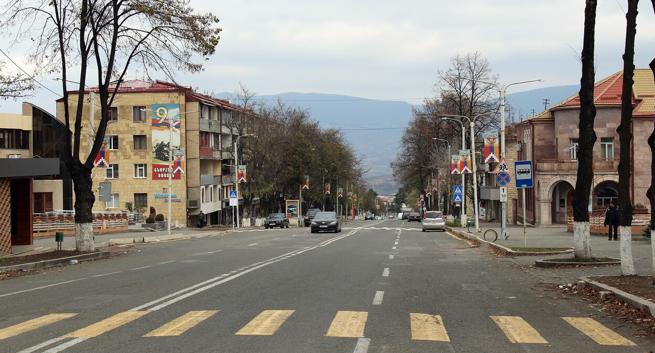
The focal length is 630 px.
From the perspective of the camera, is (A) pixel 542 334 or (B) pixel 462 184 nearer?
(A) pixel 542 334

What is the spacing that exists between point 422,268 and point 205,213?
53.6 meters

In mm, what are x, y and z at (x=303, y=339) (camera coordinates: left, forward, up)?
(322, 8352, -2151)

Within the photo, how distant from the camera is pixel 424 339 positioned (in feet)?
27.8

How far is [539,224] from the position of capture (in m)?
50.2

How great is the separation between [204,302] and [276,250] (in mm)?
14120

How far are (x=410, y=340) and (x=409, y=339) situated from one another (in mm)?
102

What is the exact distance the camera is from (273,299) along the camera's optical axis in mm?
11883

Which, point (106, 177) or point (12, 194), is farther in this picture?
point (106, 177)

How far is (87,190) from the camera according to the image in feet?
84.8

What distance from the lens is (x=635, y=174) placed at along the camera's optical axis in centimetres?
4619

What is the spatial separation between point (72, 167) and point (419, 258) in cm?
1445

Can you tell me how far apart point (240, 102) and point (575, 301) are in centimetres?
6269

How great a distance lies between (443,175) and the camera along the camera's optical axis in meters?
65.1

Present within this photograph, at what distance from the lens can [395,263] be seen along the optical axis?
19.6 metres

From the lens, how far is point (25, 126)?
59125 mm

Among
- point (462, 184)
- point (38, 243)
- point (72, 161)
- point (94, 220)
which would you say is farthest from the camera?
point (462, 184)

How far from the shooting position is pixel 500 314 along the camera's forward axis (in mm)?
10594

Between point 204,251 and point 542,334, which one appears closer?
point 542,334

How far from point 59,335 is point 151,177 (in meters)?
57.6

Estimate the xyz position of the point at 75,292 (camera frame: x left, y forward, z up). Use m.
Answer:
(5.39, 13.52, -2.47)

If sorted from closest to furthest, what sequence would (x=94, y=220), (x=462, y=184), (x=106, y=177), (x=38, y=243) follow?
(x=38, y=243) → (x=94, y=220) → (x=462, y=184) → (x=106, y=177)

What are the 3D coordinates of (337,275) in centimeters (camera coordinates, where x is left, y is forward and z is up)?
(-26, 1608, -251)
